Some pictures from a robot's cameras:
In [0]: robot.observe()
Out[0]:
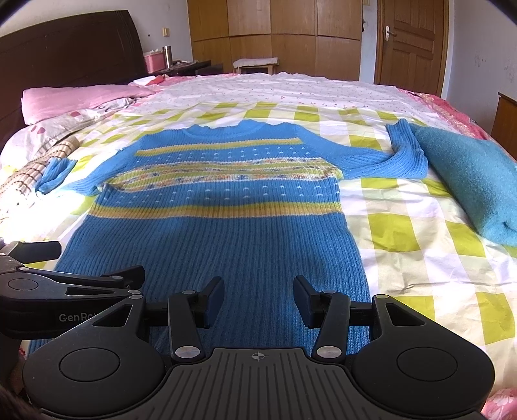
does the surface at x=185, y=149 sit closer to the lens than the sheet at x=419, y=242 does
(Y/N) N.
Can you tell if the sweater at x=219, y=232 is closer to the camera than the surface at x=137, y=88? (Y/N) Y.
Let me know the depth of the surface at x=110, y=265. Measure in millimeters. 214 mm.
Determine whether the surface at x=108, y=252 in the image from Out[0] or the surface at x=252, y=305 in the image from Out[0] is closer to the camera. The surface at x=252, y=305 in the image from Out[0].
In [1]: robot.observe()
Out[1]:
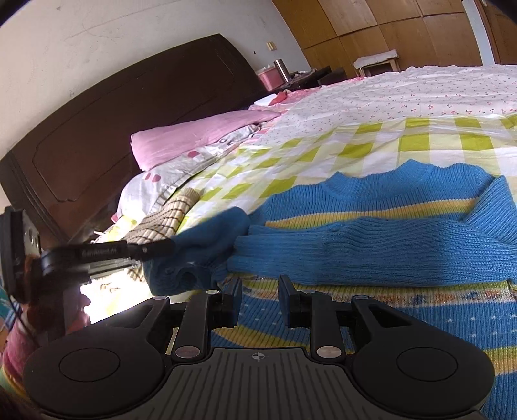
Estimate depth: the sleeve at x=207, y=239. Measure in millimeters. 279 mm.
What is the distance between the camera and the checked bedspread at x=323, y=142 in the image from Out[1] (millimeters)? 478 mm.
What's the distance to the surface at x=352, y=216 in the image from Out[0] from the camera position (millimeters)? 264 mm.
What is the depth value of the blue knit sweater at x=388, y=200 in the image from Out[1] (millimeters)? 257 mm.
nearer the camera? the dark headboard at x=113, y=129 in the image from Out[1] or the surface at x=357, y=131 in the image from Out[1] The surface at x=357, y=131 in the image from Out[1].
